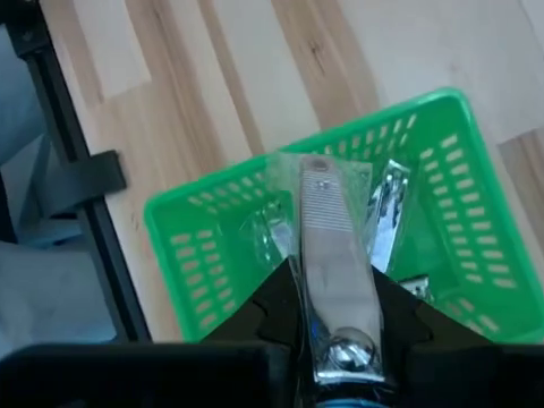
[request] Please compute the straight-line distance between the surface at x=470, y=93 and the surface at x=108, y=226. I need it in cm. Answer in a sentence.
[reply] From the surface at x=470, y=93 to the surface at x=108, y=226 it is 23cm.
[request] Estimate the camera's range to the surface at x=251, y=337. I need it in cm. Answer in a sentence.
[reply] The surface at x=251, y=337 is at a depth of 6cm.
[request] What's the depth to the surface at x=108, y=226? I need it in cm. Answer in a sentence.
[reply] Measured from the camera, the surface at x=108, y=226 is 24cm away.
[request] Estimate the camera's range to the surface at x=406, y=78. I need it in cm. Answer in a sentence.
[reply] The z-distance from the camera to the surface at x=406, y=78 is 21cm.
